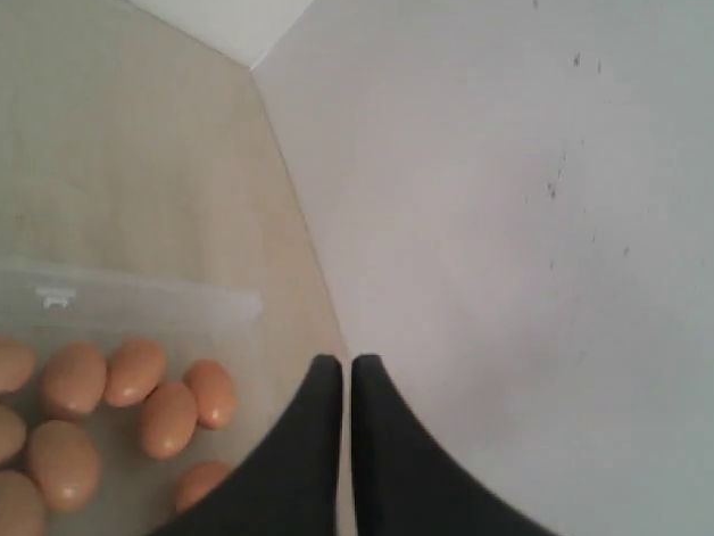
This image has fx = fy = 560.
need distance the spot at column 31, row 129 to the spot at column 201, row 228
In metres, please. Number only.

0.204

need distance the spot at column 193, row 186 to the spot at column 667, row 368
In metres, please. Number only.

0.561

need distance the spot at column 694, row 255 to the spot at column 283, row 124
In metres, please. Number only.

0.621

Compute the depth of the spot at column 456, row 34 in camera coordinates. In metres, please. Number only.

0.706

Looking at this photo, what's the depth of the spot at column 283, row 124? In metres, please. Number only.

0.903

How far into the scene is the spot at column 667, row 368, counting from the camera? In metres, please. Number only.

0.498

